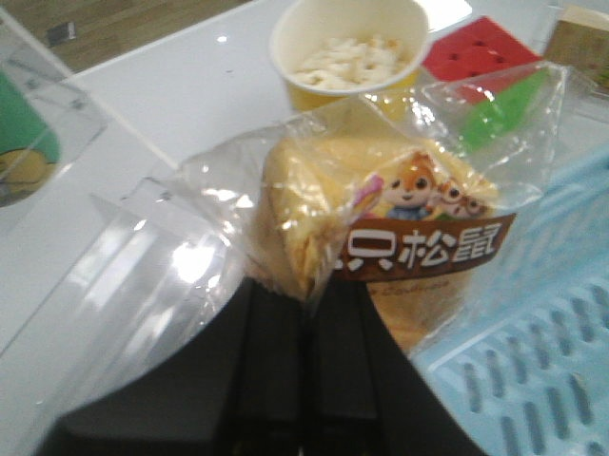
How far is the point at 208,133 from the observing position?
0.560m

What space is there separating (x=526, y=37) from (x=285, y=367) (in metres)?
0.595

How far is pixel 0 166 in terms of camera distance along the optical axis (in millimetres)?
269

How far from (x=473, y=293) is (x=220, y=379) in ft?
0.306

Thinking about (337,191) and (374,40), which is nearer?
(337,191)

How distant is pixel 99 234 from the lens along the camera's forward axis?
50.2 cm

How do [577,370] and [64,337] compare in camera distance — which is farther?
[64,337]

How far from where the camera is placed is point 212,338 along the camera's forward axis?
0.084 m

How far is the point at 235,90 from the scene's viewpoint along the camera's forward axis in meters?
0.589

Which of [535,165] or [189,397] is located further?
[535,165]

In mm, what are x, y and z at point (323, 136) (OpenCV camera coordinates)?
(5, -20, 133)

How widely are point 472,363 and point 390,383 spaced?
0.348m

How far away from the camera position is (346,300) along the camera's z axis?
0.339 feet

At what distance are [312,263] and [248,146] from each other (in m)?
0.047

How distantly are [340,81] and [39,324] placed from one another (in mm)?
368

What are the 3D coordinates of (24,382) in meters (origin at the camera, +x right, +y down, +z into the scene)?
(-0.257, 0.160, 0.429)

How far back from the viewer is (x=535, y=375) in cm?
37.8

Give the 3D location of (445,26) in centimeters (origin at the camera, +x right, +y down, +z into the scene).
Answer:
(17.8, -22.9, 59.5)

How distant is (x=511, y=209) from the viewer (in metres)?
0.128

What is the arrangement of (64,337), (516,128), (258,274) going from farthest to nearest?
1. (64,337)
2. (516,128)
3. (258,274)

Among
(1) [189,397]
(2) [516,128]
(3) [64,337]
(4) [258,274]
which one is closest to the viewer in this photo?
(1) [189,397]

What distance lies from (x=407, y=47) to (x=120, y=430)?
0.351 meters

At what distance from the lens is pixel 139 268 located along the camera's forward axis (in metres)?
0.477
